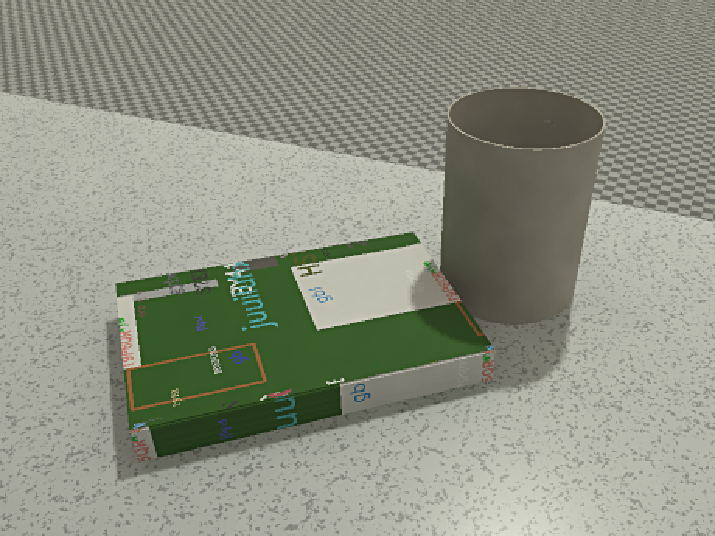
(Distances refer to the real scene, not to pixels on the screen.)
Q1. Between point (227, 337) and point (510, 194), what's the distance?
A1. 18 cm.

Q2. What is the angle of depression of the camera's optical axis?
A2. 33°.

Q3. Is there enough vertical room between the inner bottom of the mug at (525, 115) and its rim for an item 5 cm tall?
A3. Yes.

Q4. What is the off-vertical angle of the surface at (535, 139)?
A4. 0°.

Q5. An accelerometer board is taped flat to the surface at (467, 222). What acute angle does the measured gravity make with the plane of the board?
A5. 0°.

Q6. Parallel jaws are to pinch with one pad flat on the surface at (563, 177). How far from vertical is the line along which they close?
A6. 90°.

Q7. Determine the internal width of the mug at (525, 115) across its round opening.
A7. 9 cm.

